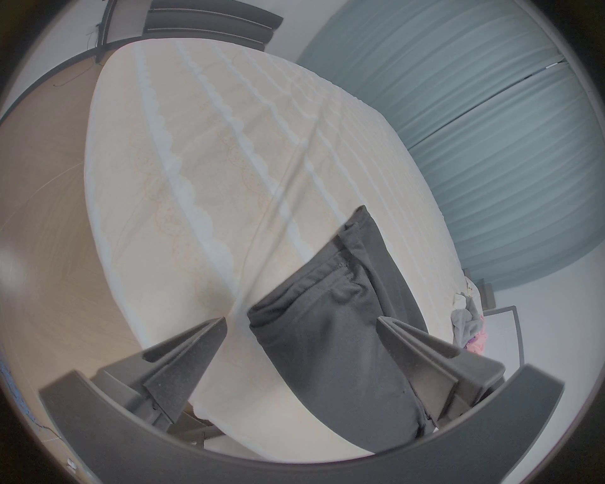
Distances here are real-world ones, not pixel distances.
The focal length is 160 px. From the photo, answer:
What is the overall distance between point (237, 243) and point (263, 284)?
0.119 feet

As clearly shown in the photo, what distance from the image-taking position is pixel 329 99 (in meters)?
0.368

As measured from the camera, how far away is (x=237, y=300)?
4.14 inches

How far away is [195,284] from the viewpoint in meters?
0.093

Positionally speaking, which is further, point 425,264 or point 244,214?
point 425,264

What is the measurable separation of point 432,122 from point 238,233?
5.647ft

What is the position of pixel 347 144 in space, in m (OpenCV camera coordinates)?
(0.094, -0.200, 0.298)

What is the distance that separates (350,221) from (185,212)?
17.8 centimetres

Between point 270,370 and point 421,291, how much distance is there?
1.110 feet

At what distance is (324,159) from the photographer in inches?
8.80

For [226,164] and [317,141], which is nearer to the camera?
[226,164]

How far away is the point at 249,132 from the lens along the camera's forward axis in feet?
0.510

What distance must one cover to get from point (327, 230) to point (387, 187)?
10.44 inches

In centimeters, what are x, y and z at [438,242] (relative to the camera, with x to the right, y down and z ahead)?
(55.4, 0.3, 54.4)

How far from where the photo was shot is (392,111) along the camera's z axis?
3.640ft

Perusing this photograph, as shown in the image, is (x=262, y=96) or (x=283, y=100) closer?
(x=262, y=96)

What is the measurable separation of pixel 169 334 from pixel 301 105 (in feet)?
1.214

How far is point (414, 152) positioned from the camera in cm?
115.4

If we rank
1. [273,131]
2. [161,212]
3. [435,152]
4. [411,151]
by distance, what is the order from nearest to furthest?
[161,212]
[273,131]
[435,152]
[411,151]

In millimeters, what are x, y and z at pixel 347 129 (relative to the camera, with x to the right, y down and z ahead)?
(110, -268, 337)

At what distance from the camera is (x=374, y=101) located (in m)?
1.163

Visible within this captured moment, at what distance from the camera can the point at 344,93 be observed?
55.5 centimetres

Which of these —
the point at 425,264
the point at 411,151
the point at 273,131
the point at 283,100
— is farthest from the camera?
the point at 411,151
